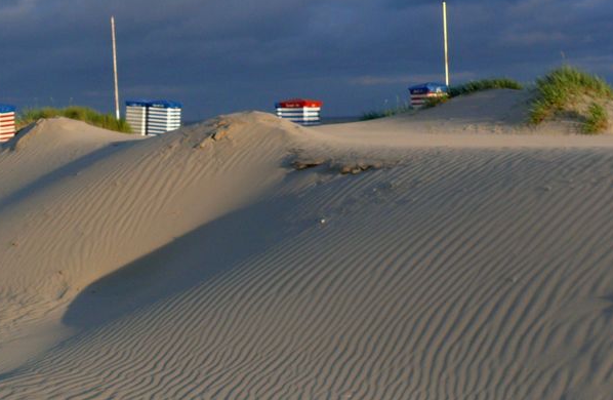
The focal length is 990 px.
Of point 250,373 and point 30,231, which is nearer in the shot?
point 250,373

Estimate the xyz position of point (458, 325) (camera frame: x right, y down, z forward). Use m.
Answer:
(1.05, 0.87, 6.89)

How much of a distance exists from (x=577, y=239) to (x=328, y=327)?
6.41ft

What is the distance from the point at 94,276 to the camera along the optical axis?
35.7ft

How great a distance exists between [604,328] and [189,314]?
3637 millimetres

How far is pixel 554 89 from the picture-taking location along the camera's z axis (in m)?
20.1

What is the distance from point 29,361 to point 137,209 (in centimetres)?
426

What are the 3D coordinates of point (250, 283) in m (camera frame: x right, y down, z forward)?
(-0.50, 0.74, 8.74)

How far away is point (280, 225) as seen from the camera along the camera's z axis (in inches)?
401

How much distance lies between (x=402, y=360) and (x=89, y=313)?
3920mm

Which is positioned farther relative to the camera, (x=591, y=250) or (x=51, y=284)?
(x=51, y=284)

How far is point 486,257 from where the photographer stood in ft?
25.1

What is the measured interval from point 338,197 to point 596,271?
148 inches

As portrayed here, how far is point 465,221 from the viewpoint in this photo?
840cm

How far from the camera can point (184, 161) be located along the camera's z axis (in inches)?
507

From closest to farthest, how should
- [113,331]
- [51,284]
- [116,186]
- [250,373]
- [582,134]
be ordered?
1. [250,373]
2. [113,331]
3. [51,284]
4. [116,186]
5. [582,134]

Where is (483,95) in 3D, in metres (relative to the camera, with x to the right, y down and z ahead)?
(3.88, -2.28, 22.11)

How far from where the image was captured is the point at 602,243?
724 centimetres

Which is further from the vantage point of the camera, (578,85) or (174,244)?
(578,85)

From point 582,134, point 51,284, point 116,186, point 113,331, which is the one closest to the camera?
point 113,331

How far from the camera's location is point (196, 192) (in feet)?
39.7

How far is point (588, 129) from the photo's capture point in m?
18.5

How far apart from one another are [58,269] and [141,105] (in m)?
15.7
